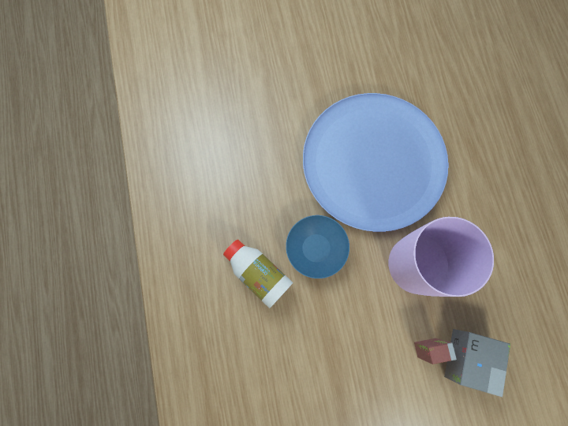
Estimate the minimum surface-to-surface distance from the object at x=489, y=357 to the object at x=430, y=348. 1.2 centimeters
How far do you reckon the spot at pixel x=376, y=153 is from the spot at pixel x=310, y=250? 18.0 centimeters
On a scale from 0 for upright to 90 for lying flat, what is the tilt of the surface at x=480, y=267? 0 deg
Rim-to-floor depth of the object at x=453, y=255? 11.7 centimeters
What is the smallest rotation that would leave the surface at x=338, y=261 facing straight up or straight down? 45 deg
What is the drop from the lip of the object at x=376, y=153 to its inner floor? 1.2 centimeters
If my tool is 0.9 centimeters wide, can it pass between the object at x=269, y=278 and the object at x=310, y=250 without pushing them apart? yes
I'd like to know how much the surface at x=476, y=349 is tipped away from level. 0 deg
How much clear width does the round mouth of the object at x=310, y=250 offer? 8.7 centimeters
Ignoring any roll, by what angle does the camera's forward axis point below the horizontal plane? 78 deg
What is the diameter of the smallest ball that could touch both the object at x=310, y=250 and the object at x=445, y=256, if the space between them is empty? 6.0 centimeters
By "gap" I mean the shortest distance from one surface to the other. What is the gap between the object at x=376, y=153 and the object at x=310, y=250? 0.9 centimeters
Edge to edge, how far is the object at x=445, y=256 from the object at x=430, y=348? 5.8 centimeters
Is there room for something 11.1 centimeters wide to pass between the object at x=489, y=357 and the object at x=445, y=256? no
